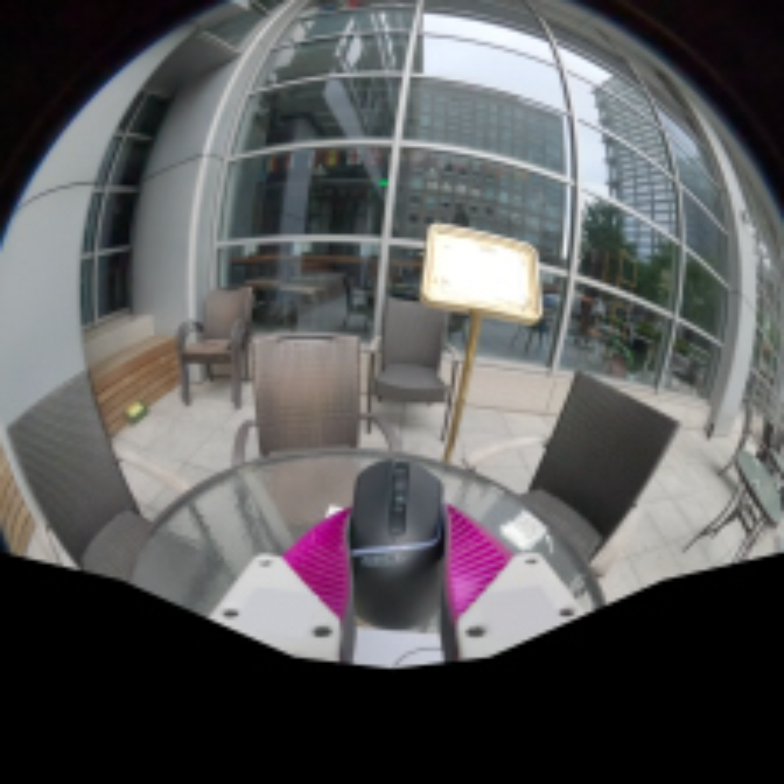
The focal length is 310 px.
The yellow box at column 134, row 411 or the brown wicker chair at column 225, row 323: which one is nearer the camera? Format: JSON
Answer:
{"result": "yellow box"}
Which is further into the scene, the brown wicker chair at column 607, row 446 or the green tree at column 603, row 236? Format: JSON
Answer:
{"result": "green tree"}
